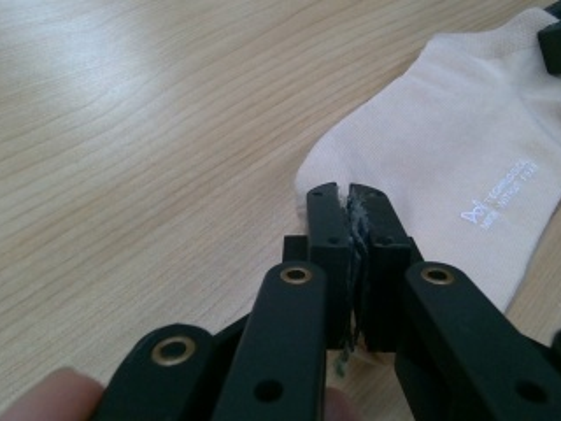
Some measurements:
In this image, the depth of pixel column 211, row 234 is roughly 14.0 centimetres.
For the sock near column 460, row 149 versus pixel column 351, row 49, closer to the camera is the sock near column 460, row 149.
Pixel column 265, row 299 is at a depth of 6.7 centimetres.
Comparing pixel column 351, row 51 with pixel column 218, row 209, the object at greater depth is pixel column 351, row 51.
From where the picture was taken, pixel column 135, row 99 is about 17.7 centimetres away.
